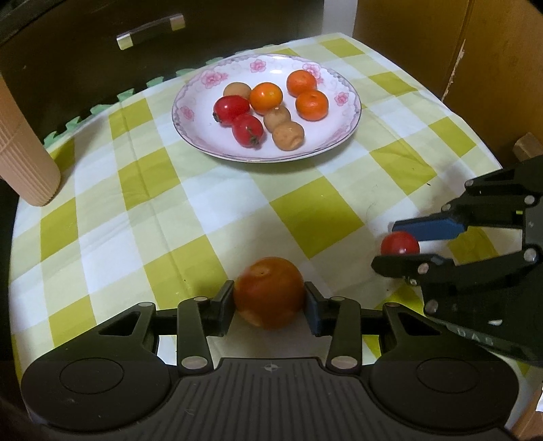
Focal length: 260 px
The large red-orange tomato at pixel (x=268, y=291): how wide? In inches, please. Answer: 1.5
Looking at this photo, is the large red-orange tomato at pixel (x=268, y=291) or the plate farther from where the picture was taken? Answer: plate
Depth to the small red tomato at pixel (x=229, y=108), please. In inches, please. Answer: 8.4
